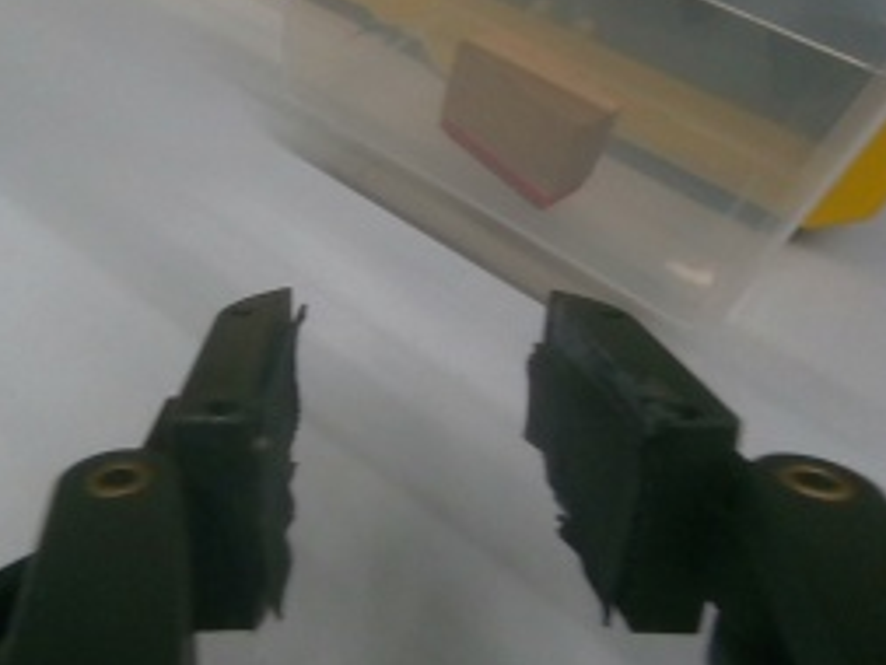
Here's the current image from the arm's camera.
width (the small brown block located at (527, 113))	3 centimetres
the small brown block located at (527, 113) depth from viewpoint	15 centimetres
